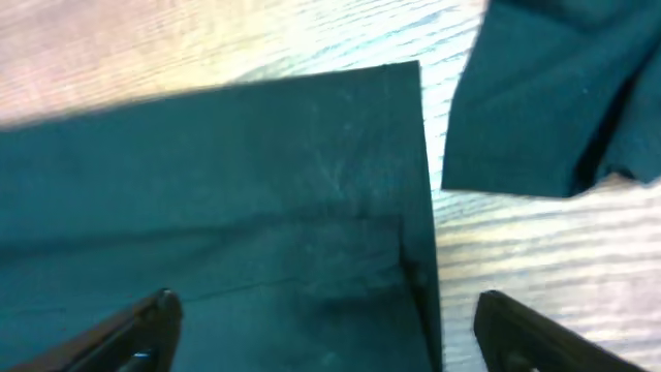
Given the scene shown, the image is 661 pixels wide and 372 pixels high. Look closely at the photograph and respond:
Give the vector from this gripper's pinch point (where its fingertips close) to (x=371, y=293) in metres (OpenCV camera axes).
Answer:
(0.025, 0.027, 0.096)

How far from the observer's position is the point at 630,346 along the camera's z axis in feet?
0.539

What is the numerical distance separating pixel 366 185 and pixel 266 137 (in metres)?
0.068

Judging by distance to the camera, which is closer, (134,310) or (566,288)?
(134,310)

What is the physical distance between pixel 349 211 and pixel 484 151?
0.266 ft

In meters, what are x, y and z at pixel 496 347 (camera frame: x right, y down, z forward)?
(0.043, 0.041, 0.084)

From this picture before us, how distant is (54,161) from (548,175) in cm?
32.0

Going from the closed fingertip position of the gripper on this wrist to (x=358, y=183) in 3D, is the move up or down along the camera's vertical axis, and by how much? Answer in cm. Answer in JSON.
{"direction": "up", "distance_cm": 3.6}

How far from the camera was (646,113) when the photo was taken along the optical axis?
155 millimetres

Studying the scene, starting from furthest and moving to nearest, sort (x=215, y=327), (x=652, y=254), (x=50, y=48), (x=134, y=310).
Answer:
(x=50, y=48), (x=215, y=327), (x=652, y=254), (x=134, y=310)

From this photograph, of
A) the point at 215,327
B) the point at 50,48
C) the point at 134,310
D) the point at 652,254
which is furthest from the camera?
the point at 50,48

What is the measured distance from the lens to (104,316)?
8.86 inches

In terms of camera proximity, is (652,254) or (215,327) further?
(215,327)

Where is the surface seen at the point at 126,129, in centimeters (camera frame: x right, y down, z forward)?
(-13.8, -3.8, 22.9)

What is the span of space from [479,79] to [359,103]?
6.7 centimetres

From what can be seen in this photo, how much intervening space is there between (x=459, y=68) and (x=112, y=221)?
0.796ft

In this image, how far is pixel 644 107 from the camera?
6.14 inches

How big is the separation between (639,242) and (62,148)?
35.8 centimetres

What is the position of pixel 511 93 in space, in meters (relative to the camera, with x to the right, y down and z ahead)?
(0.099, -0.049, 0.179)

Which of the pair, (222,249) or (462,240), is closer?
(462,240)

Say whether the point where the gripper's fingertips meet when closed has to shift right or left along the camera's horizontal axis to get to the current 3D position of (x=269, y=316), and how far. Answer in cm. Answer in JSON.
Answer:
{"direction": "left", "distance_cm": 3.5}

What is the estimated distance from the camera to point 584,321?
0.169 meters

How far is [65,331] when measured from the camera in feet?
0.757

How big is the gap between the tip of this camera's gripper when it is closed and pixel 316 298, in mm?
107

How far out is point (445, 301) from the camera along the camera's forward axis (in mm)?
183

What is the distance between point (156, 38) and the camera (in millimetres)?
228

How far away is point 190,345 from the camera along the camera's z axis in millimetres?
211
